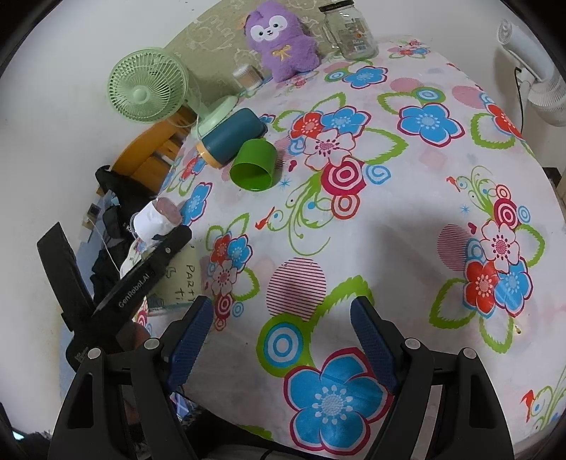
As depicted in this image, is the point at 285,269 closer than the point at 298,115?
Yes

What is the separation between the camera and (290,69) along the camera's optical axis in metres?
0.38

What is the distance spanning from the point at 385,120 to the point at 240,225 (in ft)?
0.73

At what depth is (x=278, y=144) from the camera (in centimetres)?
29.3

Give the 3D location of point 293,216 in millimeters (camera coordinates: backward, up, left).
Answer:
(-223, 27, -12)

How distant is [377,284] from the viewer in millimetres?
151

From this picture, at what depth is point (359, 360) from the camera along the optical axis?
0.13 metres

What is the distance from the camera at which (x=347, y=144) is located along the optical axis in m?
0.22

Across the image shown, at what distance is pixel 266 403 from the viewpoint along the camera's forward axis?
5.90 inches

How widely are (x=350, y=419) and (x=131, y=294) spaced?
0.602 feet

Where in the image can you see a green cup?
[254, 165]

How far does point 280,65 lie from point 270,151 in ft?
1.04

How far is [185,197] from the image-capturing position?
0.39m

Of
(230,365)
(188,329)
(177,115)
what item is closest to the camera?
(188,329)

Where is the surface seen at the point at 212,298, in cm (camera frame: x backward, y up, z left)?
(-23.5, -6.5, 7.9)

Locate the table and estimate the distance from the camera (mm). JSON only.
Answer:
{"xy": [407, 212], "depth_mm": 158}

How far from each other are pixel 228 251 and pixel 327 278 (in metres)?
0.13

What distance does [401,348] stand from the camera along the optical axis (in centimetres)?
6.9

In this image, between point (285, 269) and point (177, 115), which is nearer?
point (285, 269)

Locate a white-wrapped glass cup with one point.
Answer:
(156, 218)
